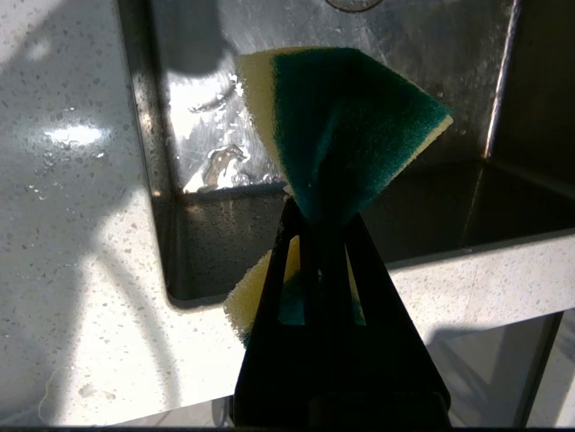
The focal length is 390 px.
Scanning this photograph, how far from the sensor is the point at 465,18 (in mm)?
539

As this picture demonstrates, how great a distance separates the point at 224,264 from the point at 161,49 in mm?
253

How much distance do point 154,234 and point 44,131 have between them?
9.2 cm

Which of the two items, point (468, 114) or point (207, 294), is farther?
point (468, 114)

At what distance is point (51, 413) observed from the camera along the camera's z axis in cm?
30.0

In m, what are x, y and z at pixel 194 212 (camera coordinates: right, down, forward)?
(-0.111, -0.005, 0.466)

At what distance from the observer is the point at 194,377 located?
0.33 m

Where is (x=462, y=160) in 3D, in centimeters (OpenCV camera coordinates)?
(26.7, -8.5, 59.8)

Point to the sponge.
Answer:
(342, 120)

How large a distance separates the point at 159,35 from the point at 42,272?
0.951 ft

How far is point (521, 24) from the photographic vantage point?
0.54 meters

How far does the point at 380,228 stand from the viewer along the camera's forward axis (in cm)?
42.5

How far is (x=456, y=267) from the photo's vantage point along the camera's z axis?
1.216ft

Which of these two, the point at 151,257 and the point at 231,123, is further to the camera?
the point at 231,123

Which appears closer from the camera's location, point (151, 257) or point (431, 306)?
point (151, 257)

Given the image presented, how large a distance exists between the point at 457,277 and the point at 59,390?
357 millimetres

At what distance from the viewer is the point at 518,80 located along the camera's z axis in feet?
1.81

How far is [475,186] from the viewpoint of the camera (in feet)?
1.74
